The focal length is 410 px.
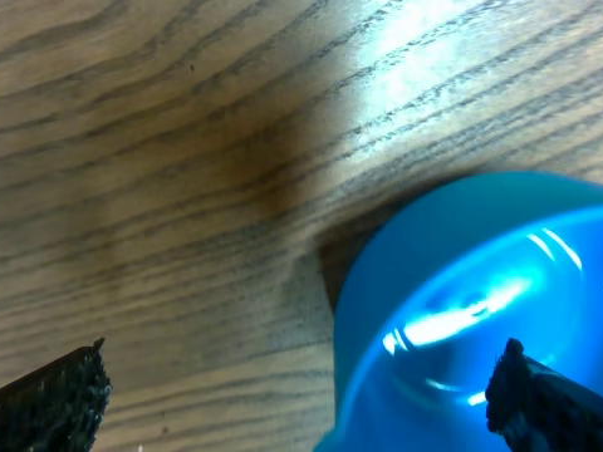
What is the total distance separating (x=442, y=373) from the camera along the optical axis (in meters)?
0.120

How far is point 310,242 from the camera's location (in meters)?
0.109

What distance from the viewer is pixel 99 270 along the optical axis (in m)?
0.113

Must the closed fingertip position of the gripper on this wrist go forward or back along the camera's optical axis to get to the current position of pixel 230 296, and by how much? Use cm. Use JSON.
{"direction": "forward", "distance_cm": 2.0}

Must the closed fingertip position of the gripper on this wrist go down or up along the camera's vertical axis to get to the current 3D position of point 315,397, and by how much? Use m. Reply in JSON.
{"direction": "down", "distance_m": 0.019}

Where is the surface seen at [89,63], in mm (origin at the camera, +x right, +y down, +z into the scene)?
(-49, -38, 95)

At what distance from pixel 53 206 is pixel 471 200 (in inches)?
4.03

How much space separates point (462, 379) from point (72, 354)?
0.105 m

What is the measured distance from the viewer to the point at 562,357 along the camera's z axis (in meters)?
0.116

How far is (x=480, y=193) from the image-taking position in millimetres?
85

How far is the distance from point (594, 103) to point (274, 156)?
7.9 centimetres

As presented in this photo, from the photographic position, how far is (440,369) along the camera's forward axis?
0.394 ft

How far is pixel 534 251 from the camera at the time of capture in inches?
4.20

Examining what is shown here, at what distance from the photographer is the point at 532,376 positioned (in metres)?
0.083

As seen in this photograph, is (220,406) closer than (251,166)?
No

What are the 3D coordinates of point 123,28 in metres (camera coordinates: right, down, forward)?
(-0.040, -0.045, 0.093)

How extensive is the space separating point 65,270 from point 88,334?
2.1 cm

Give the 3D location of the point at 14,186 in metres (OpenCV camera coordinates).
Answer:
(-0.074, -0.010, 0.105)

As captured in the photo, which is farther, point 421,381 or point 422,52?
point 421,381

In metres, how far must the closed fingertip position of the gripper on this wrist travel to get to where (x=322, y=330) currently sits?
0.024

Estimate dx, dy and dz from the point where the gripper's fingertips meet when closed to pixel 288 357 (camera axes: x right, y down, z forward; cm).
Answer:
(-0.4, 0.5, 2.6)

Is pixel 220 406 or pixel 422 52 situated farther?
pixel 220 406

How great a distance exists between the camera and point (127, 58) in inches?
3.73

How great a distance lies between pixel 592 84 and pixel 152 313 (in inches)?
5.05

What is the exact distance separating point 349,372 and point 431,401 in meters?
0.067
